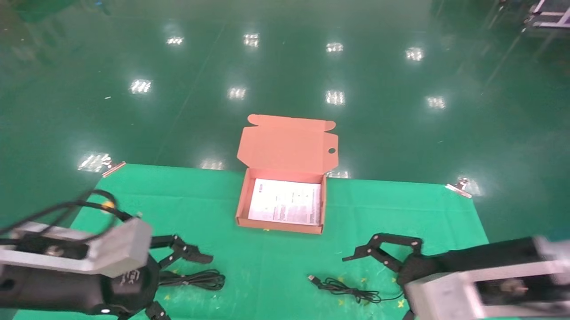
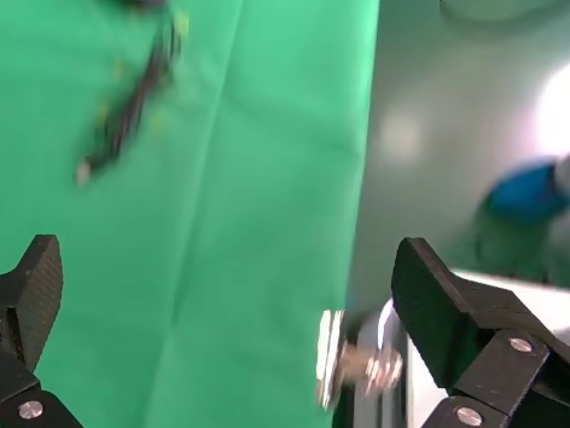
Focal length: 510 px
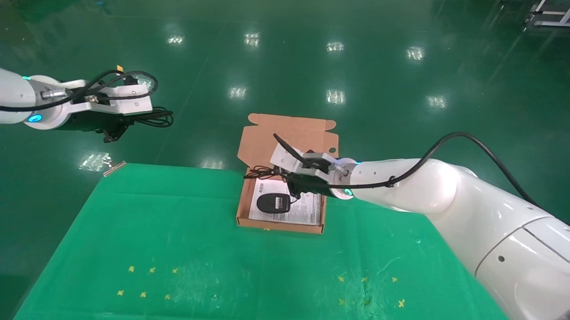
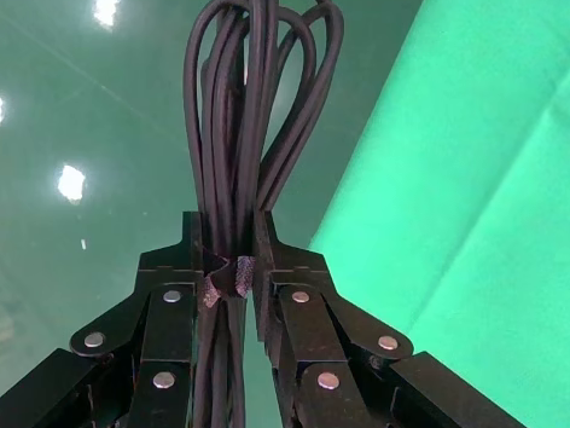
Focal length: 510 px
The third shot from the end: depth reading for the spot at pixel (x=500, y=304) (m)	0.132
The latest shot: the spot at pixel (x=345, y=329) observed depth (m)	0.114
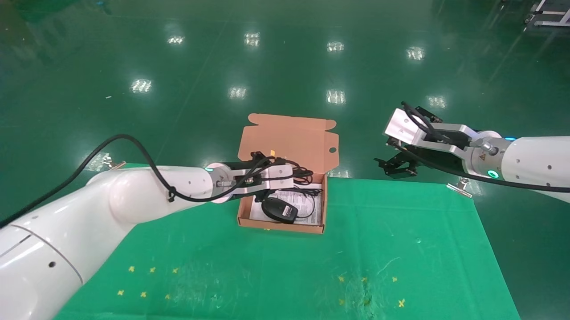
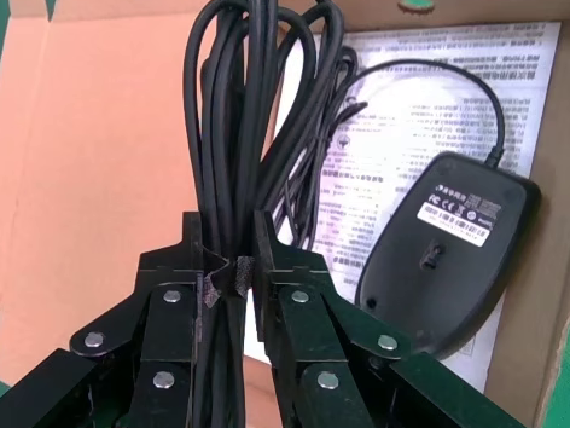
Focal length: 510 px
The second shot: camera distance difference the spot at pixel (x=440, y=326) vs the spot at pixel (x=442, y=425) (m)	0.049
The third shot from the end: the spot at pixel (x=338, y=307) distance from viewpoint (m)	0.121
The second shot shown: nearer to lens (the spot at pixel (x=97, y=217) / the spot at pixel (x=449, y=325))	spot at pixel (x=449, y=325)
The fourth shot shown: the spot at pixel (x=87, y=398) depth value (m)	0.092
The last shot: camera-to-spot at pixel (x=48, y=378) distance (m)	0.089
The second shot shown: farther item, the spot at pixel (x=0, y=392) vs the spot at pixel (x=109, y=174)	spot at pixel (x=109, y=174)
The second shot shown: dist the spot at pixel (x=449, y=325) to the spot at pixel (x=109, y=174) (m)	0.393
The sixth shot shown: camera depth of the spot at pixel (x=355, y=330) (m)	0.114
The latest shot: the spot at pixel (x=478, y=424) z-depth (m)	0.094
